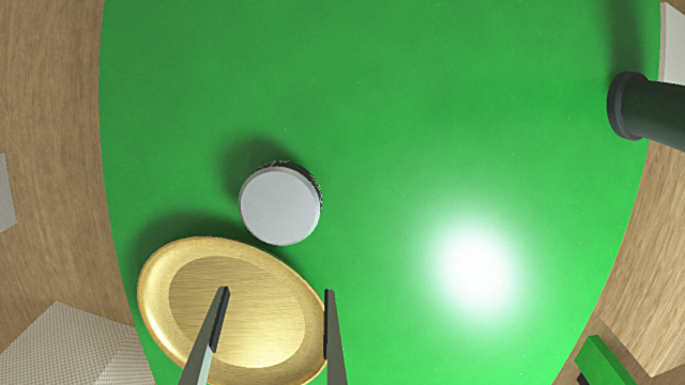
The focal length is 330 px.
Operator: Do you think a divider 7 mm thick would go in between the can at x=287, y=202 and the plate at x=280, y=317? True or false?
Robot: True.
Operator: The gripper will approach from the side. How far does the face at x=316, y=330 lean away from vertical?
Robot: 68°.
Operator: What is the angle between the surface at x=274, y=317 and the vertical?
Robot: 90°.
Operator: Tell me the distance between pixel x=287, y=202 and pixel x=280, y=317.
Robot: 176 mm.
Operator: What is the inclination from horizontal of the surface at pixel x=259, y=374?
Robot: 20°.
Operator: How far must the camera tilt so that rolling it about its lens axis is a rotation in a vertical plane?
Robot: 72°.
